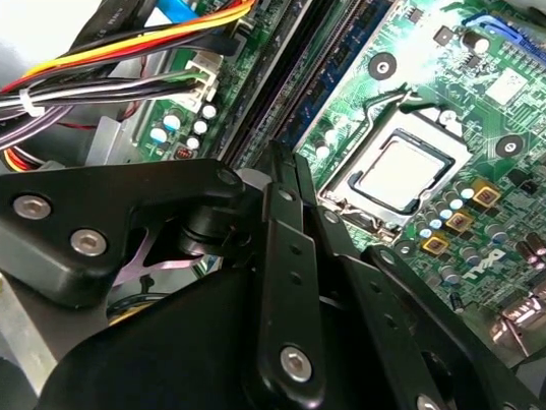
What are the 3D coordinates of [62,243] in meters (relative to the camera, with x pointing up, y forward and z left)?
(-0.007, 0.069, 0.037)

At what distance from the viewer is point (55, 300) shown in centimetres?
7.0

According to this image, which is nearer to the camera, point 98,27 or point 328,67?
point 98,27

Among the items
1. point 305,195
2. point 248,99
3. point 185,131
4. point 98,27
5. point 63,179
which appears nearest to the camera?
point 63,179

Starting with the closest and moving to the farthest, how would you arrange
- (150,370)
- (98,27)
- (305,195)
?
(150,370) → (98,27) → (305,195)

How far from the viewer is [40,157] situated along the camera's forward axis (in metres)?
0.21

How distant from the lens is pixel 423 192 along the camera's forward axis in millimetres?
203

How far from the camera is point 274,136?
188 mm

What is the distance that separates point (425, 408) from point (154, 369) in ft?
0.15

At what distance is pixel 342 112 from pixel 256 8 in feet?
0.20

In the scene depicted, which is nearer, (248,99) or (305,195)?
(305,195)

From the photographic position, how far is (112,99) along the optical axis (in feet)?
0.43

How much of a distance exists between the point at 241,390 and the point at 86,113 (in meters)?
0.18

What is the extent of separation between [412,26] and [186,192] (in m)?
0.12

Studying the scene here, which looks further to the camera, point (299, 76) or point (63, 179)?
point (299, 76)

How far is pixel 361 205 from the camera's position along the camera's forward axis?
0.21 m

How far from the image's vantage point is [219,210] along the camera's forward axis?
0.11 m

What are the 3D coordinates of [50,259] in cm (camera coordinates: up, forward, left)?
(-0.9, 6.7, 3.8)

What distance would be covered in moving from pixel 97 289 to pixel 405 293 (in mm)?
82

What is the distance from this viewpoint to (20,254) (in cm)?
6.8

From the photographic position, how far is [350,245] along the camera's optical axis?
0.12 metres

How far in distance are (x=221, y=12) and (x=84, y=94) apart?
0.05 m

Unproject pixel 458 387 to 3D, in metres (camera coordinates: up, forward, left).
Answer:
(-0.041, 0.094, -0.042)
